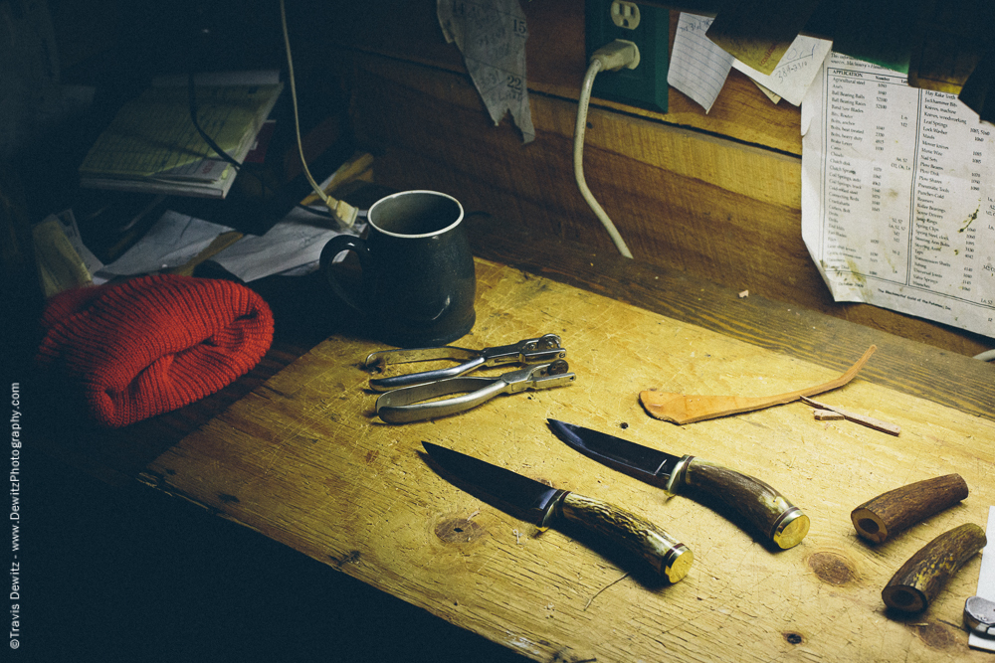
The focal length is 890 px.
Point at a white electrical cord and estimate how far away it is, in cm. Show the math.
Location: (597, 65)
Endpoints: (605, 47), (619, 251)
Apparent span = √((619 - 605)² + (251 - 47)²) = 204 px
Real span ≈ 19.4 cm
Depth = focal length × real span / apparent span = 890 × 19.4 / 204 = 84.6 cm
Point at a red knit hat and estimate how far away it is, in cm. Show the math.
Location: (153, 342)
Endpoints: (38, 356), (271, 328)
Apparent span = √((271 - 38)² + (356 - 328)²) = 235 px
Real span ≈ 19.0 cm
Depth = focal length × real span / apparent span = 890 × 19.0 / 235 = 72.0 cm
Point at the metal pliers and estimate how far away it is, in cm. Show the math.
Location: (476, 360)
Endpoints: (368, 368), (563, 348)
Apparent span = √((563 - 368)² + (368 - 348)²) = 196 px
Real span ≈ 16.2 cm
Depth = focal length × real span / apparent span = 890 × 16.2 / 196 = 73.6 cm
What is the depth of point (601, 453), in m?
0.645
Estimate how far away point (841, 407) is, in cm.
67.8
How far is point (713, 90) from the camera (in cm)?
81.2
